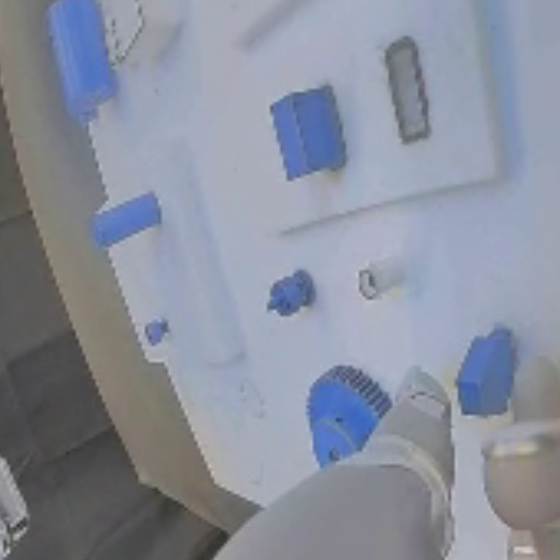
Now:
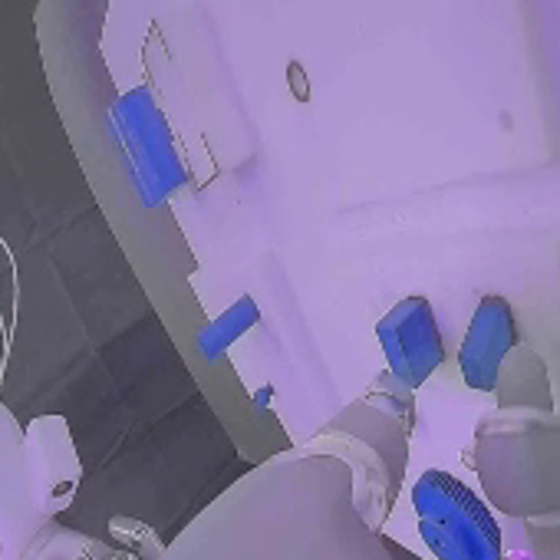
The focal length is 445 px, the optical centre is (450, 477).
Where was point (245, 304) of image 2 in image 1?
[148, 202]
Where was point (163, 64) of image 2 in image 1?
out of view
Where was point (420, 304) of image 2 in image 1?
[322, 92]
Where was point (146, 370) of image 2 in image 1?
[55, 397]
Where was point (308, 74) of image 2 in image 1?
out of view
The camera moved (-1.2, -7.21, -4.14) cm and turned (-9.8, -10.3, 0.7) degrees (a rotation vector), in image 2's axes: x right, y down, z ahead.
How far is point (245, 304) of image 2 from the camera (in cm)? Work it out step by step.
Match in image 1: (148, 202)
Lens distortion: too large to triangulate
Depth ≈ 24.1 cm
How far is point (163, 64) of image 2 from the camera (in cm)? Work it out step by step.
Match in image 1: out of view, so can't triangulate
Depth ≈ 14.4 cm
